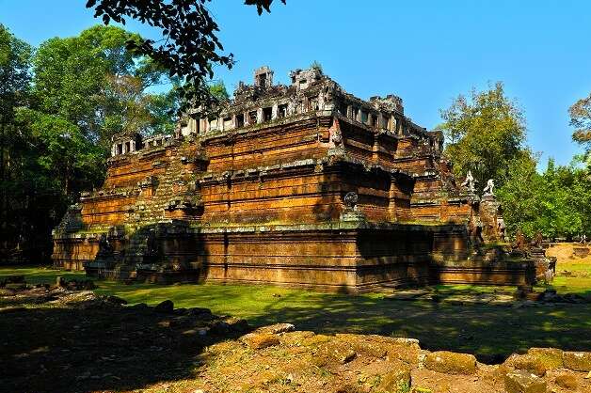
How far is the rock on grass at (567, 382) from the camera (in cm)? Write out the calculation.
Opposite edges: (555, 378), (578, 384)
Actual size ~ 26.6 cm
Size in the image = sqrt((578 - 555)**2 + (384 - 378)**2) = 24 px
Focal length ~ 440 px
Depth = focal length * actual size / size in the image = 440 * 26.6 / 24 = 487.7 cm
